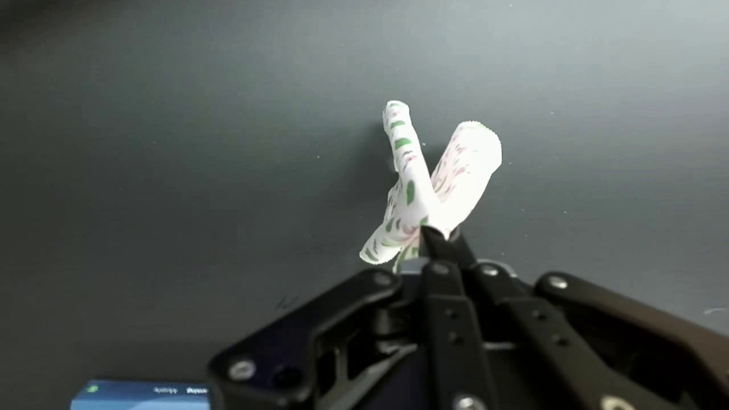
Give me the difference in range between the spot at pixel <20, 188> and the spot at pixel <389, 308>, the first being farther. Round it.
38 cm
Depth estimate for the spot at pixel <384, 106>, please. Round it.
47 cm
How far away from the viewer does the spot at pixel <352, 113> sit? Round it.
47 cm
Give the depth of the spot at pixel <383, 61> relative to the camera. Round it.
46 cm
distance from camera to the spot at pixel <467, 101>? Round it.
46 cm
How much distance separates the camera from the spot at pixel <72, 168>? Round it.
49 cm
